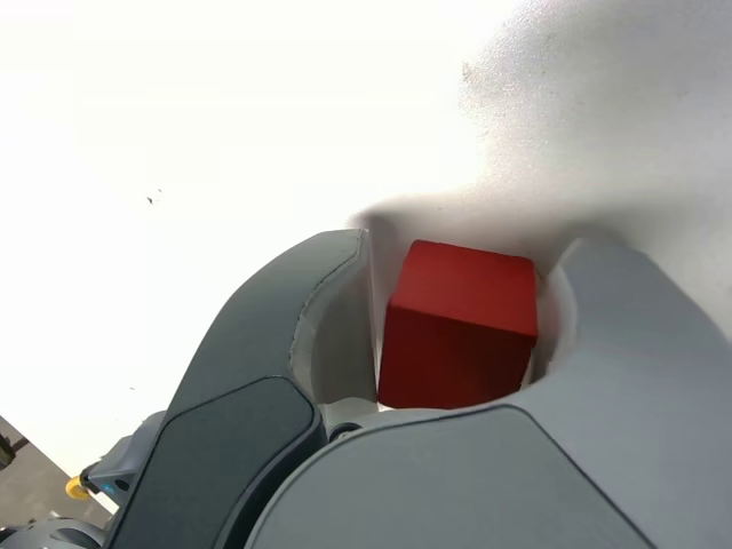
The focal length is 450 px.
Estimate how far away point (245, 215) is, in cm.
16.9
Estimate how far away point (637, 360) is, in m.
0.068
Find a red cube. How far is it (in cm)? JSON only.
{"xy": [461, 309], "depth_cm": 11.9}
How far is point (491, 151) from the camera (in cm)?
13.1
